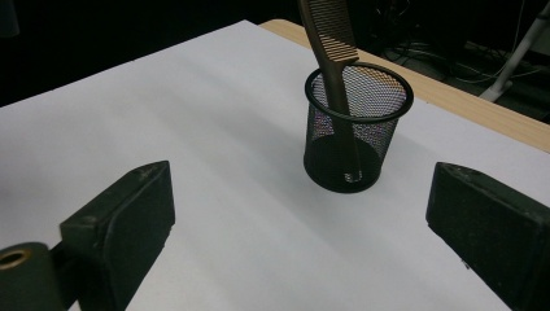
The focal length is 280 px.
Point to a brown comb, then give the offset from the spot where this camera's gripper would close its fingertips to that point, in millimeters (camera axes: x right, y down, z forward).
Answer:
(332, 46), offset (44, -105, 141)

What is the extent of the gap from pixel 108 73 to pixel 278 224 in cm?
38.8

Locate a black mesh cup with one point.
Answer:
(353, 126)

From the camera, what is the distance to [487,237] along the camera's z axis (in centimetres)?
6.9

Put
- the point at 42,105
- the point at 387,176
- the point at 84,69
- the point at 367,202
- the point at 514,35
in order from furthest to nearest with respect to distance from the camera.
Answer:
the point at 514,35 > the point at 84,69 > the point at 42,105 > the point at 387,176 > the point at 367,202

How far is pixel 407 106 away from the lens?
0.724ft

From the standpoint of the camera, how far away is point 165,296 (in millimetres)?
221

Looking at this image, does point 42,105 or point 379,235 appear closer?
point 379,235

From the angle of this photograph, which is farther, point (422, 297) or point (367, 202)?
point (367, 202)

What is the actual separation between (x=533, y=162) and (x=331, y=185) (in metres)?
0.23

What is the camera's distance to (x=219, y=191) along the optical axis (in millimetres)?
290

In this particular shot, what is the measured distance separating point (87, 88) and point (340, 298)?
1.466ft

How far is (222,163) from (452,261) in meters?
0.23

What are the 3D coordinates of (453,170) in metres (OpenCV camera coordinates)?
(0.051, 0.004, 0.080)

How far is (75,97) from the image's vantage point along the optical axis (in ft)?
1.34

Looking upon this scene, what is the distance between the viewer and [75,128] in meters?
0.36

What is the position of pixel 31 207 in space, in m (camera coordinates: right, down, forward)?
(-0.243, 0.053, 0.280)

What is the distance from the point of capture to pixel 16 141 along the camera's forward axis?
1.140 feet

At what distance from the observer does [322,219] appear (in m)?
0.27
